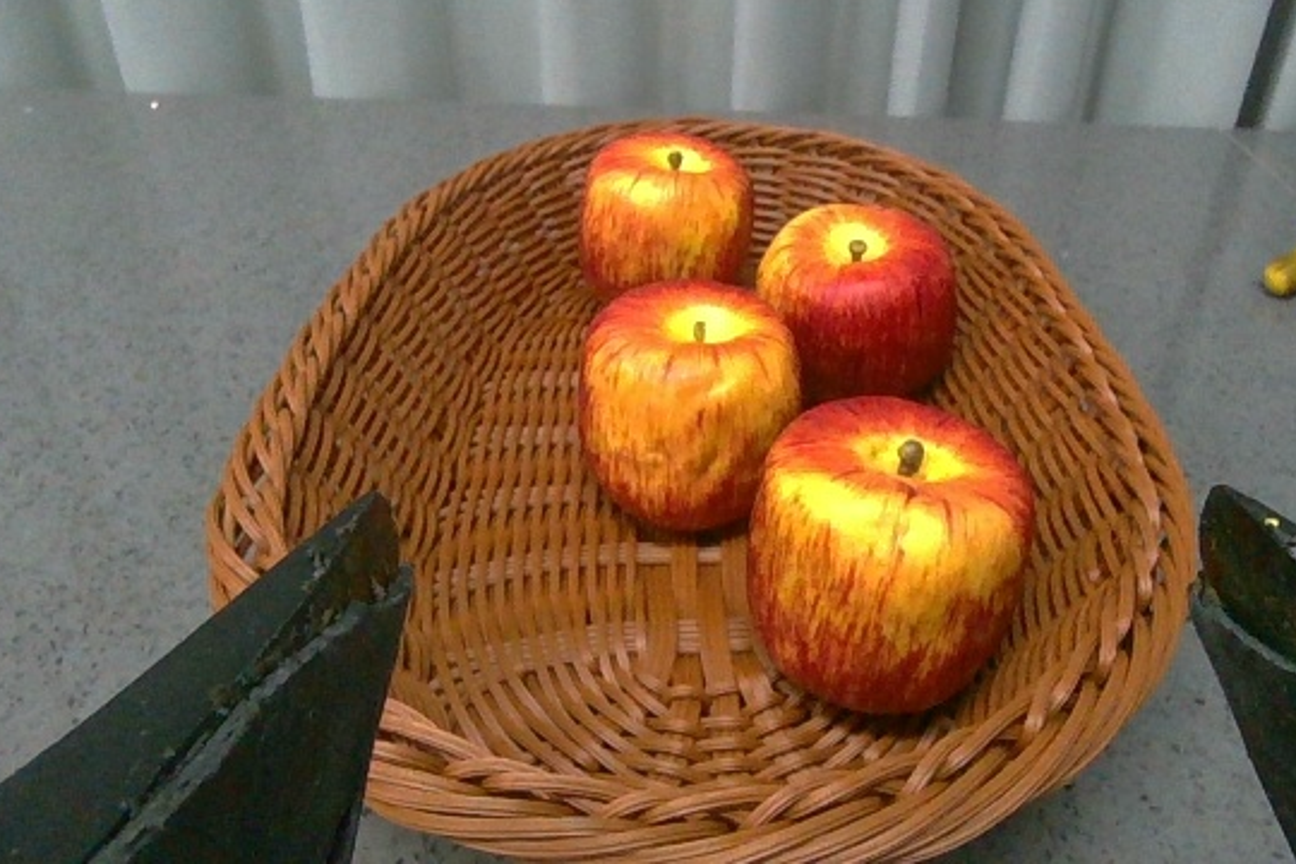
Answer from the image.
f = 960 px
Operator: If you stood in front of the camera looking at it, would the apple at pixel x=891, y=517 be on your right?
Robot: No.
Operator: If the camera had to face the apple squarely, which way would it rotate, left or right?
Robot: Right.
